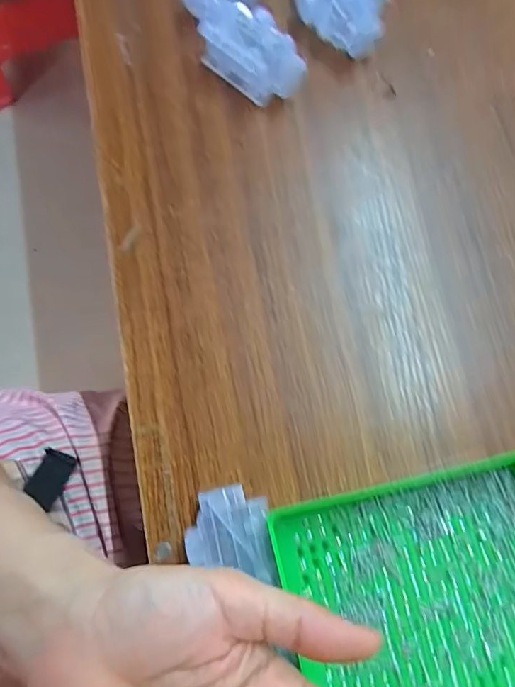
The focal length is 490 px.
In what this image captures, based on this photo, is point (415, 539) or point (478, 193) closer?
point (415, 539)

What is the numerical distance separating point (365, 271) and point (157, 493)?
0.603 feet

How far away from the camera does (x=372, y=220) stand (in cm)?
31.6

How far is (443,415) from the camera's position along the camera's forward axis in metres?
0.28

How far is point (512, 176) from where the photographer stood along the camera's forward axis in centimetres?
32.0

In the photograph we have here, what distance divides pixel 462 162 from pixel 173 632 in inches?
12.48

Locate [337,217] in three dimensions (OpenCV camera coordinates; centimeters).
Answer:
(5.2, -7.9, 31.9)

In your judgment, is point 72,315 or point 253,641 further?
point 72,315

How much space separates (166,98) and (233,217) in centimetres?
9.6

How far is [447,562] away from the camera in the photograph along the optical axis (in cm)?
25.0

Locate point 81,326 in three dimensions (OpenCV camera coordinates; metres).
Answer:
(-0.358, -0.029, 1.022)

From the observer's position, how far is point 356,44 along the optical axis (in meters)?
0.34

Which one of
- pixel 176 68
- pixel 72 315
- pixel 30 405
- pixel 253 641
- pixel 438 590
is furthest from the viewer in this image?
pixel 72 315

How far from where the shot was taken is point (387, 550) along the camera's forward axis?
0.25 m

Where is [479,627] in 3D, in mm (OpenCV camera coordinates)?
(118, 151, 240)

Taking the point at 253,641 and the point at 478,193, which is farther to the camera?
the point at 478,193

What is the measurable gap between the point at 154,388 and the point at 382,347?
140mm

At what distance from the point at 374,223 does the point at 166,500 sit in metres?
0.21

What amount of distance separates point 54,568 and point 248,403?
13.4 centimetres

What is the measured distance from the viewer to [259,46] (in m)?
0.32

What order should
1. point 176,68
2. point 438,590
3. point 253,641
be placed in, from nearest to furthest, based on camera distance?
point 253,641 < point 438,590 < point 176,68

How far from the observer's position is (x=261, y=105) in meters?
0.34

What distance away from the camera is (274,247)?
314 millimetres
